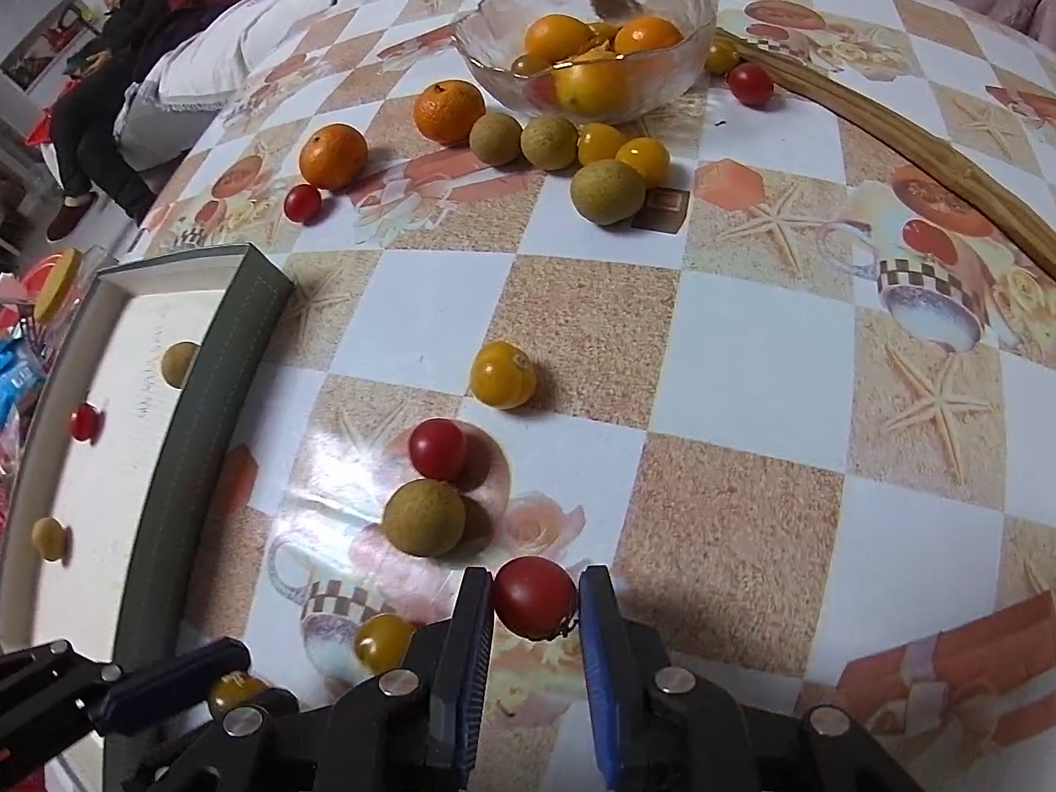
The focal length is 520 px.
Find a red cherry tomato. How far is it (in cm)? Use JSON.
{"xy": [535, 595], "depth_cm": 11.5}
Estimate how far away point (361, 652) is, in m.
0.145
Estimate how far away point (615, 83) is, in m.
0.168
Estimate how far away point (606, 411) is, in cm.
16.7
